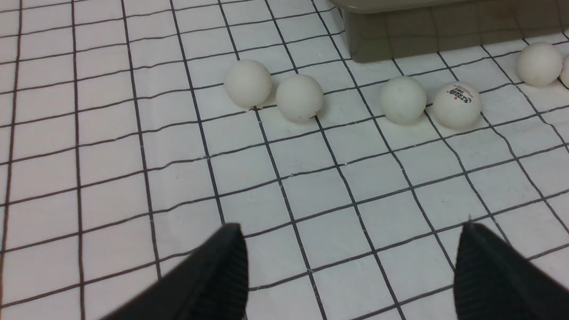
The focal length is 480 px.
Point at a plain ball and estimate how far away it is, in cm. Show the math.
Location: (402, 93)
Edge pixels: (403, 76), (403, 124)
Span in the image = 124 - 76 = 48 px
True span: about 4.1 cm
Distance from the camera = focal length * true span / span in the image = 480 * 4.1 / 48 = 41.0 cm
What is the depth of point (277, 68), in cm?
46.1
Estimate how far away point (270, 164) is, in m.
0.388
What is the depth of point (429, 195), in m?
0.380
